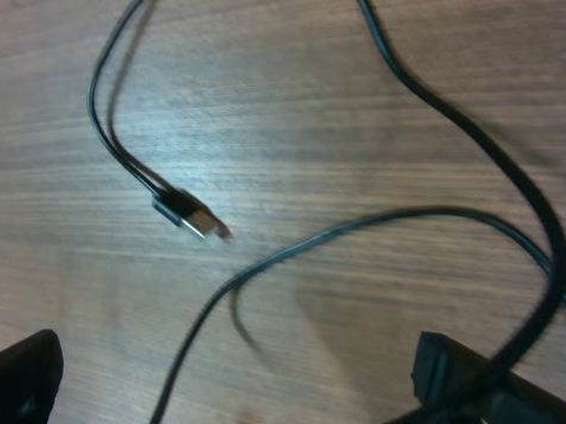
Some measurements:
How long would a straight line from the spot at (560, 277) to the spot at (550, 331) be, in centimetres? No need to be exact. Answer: 2 centimetres
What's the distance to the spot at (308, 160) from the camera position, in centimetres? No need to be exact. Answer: 16 centimetres
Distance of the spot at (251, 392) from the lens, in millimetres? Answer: 167 millimetres
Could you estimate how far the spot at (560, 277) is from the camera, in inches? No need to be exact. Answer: 5 inches
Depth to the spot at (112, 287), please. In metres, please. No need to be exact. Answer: 0.19 metres
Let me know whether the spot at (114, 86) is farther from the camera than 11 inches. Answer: no
